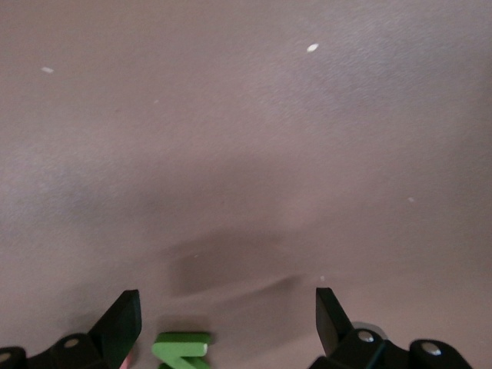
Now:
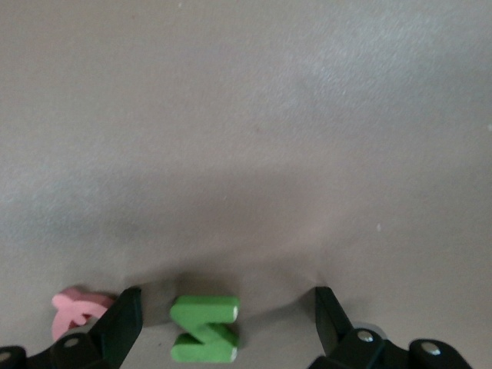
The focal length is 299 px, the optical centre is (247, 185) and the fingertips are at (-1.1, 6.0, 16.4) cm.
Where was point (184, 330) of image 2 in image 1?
[164, 361]
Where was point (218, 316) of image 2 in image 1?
[192, 351]
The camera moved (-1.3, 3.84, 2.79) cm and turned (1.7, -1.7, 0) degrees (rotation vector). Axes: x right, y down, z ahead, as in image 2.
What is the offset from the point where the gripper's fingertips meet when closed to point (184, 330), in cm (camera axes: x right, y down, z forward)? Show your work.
Same point in image 1: (164, 361)
Lens distortion: small
With the camera's turn undone = (164, 361) rotated by (-1.7, 1.7, 0) degrees = (172, 372)
Shift in y = 372 - 330 = 42 px
Pixels from centre = 372 - 185 = 187 px
Depth = (focal length * move down - pixels from centre * move ahead) / shift = (299 * 3.84 - 187 * 2.79) / 42 = (1148.16 - 521.73) / 42 = 626.43 / 42 = 14.9 cm
Right of the camera = (x - centre x) * depth / focal length = (184 - 247) * 14.9 / 299 = -3.1 cm
Down from the camera = (y - centre y) * depth / focal length = (330 - 185) * 14.9 / 299 = 7.2 cm
Offset = (right, down, depth) - fingertips = (-3.1, 7.2, 14.9) - (-1.1, 6.0, 16.4) = (-2.0, 1.2, -1.5) cm
Between the fingers? maybe
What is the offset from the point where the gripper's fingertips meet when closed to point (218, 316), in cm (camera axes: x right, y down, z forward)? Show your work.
Same point in image 1: (192, 351)
Lens distortion: small
With the camera's turn undone = (192, 351) rotated by (-1.7, 1.7, 0) degrees = (200, 362)
Shift in y = 362 - 316 = 46 px
Pixels from centre = 362 - 185 = 177 px
Depth = (focal length * move down - pixels from centre * move ahead) / shift = (299 * 3.84 - 177 * 2.79) / 46 = (1148.16 - 493.83) / 46 = 654.33 / 46 = 14.2 cm
Right of the camera = (x - centre x) * depth / focal length = (218 - 247) * 14.2 / 299 = -1.4 cm
Down from the camera = (y - centre y) * depth / focal length = (316 - 185) * 14.2 / 299 = 6.2 cm
Offset = (right, down, depth) - fingertips = (-1.4, 6.2, 14.2) - (-1.1, 6.0, 16.4) = (-0.3, 0.2, -2.2) cm
Between the fingers? yes
